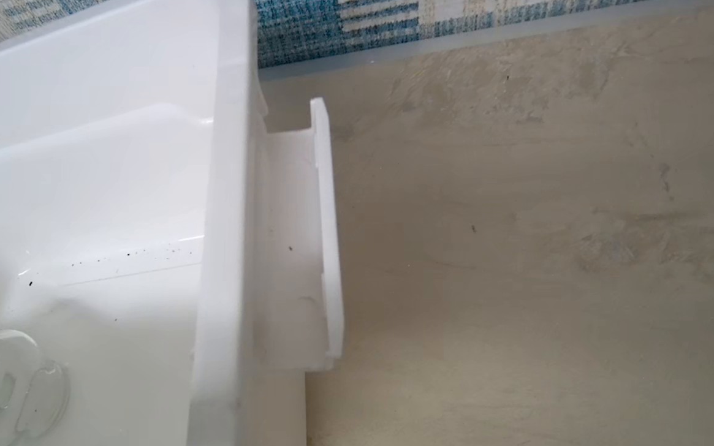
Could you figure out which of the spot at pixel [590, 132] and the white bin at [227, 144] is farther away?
The spot at pixel [590, 132]
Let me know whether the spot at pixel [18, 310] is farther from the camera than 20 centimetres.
Yes
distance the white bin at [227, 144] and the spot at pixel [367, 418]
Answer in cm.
Around 18.3 centimetres
